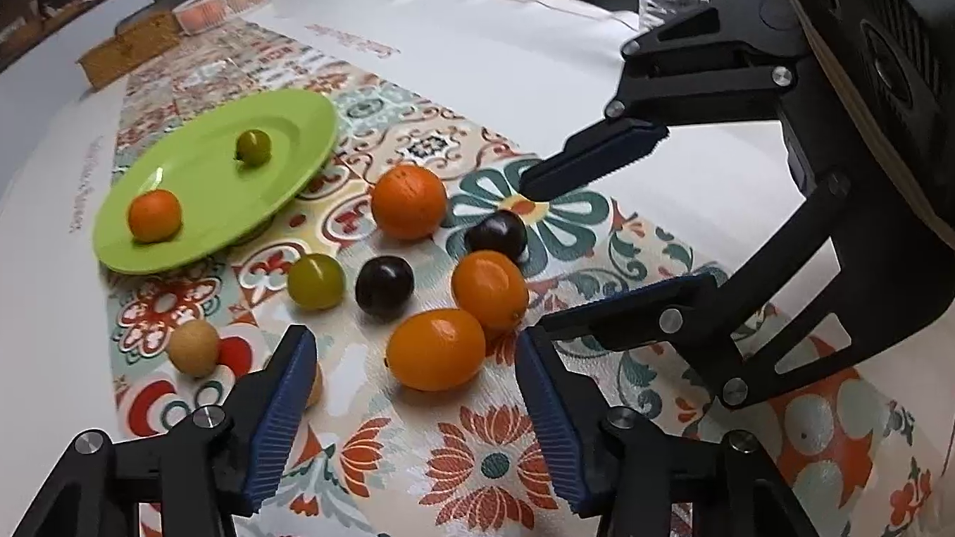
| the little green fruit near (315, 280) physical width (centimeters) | 3 |
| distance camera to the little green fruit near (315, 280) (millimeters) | 195 |
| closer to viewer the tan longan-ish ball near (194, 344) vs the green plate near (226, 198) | tan longan-ish ball |
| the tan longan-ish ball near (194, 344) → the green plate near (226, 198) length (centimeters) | 14 |
